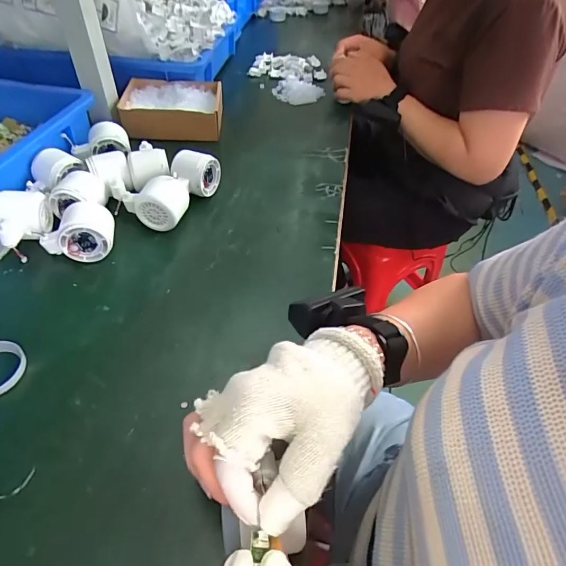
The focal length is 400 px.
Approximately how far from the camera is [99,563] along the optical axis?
0.287 m

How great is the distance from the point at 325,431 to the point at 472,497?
82mm

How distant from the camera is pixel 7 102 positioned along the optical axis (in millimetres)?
717

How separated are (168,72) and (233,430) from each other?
0.746 metres

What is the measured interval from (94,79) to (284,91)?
1.284 feet

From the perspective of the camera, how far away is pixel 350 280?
1.099m

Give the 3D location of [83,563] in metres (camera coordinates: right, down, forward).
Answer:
(-0.143, 0.202, 0.286)

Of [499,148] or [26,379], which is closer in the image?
[26,379]

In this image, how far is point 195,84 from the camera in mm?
770

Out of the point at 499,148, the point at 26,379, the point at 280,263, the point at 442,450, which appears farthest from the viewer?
the point at 499,148

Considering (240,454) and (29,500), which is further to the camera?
(29,500)

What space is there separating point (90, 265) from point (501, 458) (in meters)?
0.466

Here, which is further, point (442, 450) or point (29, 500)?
point (29, 500)

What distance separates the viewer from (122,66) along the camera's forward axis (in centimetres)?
76.1

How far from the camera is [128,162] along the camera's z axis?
570 millimetres

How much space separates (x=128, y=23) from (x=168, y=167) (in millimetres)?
378

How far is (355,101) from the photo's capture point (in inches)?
31.92

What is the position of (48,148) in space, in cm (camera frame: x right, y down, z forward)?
(-33.7, -19.4, 57.4)

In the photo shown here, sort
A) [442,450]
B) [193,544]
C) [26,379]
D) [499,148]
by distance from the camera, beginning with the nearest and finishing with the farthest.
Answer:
[442,450]
[193,544]
[26,379]
[499,148]

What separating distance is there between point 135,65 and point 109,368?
0.640m

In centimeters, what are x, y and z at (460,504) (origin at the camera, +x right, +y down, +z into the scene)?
(9.1, 11.3, 20.4)

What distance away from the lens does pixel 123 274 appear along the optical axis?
481mm

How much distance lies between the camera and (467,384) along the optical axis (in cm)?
23.9
